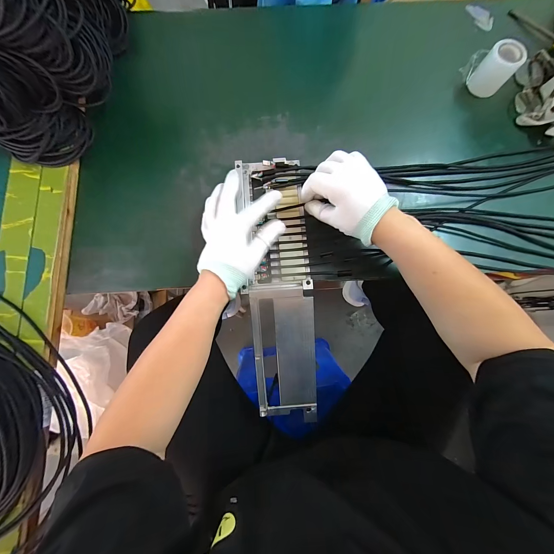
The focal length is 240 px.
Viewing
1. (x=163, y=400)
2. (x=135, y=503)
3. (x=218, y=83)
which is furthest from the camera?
(x=218, y=83)

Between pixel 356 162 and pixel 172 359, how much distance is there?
0.317 m

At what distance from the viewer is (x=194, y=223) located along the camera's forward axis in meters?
0.362

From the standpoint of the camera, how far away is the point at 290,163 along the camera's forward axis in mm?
372

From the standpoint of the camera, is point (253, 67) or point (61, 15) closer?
point (61, 15)

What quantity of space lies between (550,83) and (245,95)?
57.4cm

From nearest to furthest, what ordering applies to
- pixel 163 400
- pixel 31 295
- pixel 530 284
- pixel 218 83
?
pixel 163 400
pixel 31 295
pixel 218 83
pixel 530 284

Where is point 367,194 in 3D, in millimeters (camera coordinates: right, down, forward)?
(102, -93, 274)

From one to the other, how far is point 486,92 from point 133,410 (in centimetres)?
68.7

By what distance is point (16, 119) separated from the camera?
0.314 meters

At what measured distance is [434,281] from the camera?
278mm

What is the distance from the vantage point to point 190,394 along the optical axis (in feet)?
0.980

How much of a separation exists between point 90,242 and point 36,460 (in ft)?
0.890

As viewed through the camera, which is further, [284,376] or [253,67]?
[253,67]

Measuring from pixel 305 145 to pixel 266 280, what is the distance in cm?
23.2

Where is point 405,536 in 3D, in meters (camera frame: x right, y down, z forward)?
(0.093, 0.187, 0.175)

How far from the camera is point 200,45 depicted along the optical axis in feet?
1.691

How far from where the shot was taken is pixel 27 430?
0.278 metres

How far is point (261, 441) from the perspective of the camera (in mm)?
387

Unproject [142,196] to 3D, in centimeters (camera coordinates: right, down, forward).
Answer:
(-20.7, -12.4, 37.3)

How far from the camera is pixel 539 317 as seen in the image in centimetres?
104.0

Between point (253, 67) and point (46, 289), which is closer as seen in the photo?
point (46, 289)

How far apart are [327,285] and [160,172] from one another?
677mm
